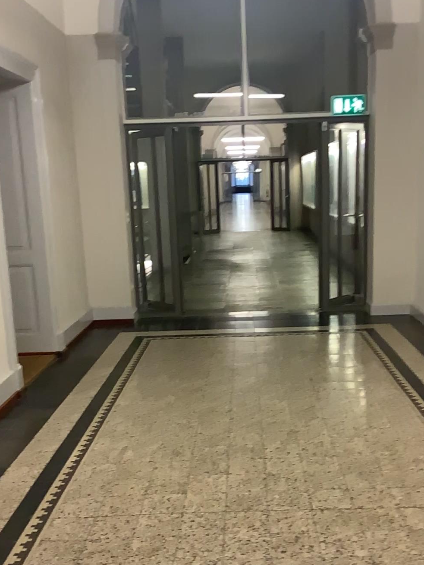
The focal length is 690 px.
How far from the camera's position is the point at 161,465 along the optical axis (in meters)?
3.69

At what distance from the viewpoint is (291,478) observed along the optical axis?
3450mm

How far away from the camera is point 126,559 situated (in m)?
2.75

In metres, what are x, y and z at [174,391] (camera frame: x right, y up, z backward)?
(-0.27, -0.79, -4.95)

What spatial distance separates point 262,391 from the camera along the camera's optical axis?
4866mm

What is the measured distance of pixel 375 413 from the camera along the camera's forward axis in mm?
4293

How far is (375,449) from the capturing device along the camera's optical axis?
12.3 ft

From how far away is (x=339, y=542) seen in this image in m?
2.80

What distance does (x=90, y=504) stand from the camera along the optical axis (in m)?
3.27

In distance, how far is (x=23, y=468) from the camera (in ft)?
12.1
